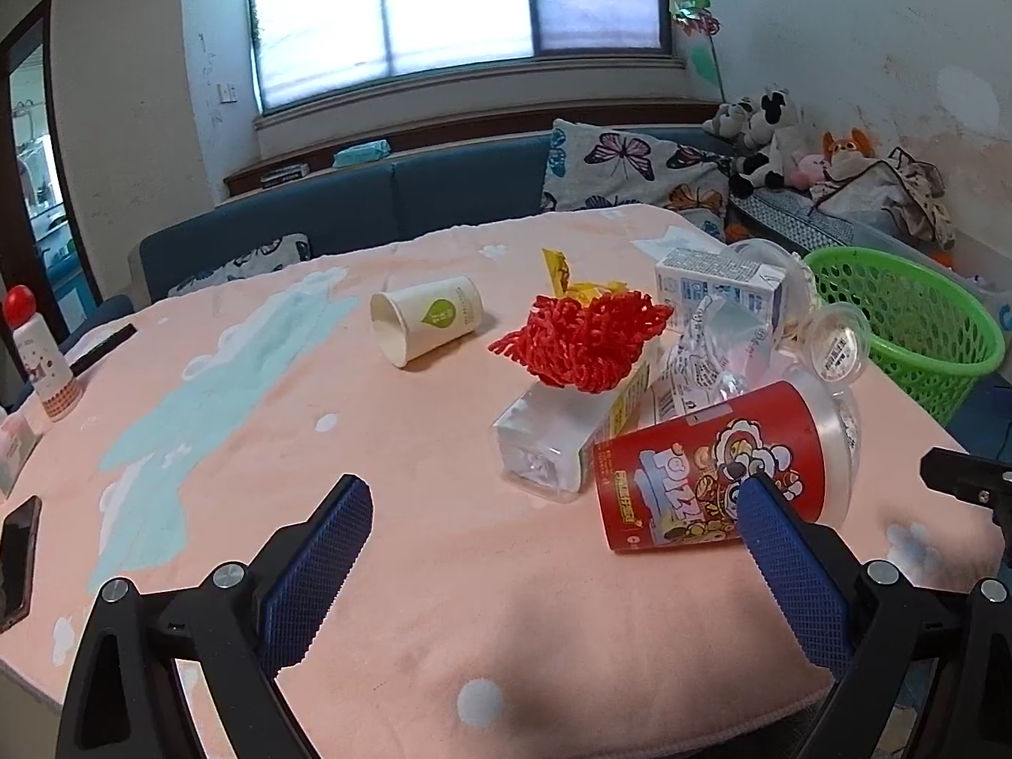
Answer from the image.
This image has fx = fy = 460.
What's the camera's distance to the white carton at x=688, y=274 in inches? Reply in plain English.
Judging by eye, the white carton at x=688, y=274 is 14.1 in from the camera.
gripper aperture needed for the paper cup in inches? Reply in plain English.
To grasp the paper cup, the gripper must open about 2.1 in.
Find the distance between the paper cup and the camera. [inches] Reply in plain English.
The paper cup sits 14.1 in from the camera.
